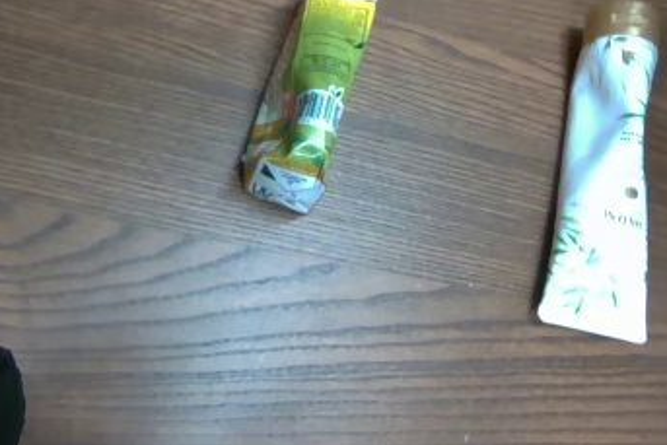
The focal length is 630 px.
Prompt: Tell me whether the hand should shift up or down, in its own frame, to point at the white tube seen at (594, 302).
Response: down

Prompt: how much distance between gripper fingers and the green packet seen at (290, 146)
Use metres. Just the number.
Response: 0.222

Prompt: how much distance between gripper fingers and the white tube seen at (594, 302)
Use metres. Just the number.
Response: 0.317

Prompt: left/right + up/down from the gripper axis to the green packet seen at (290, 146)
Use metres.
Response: left by 0.026 and down by 0.059

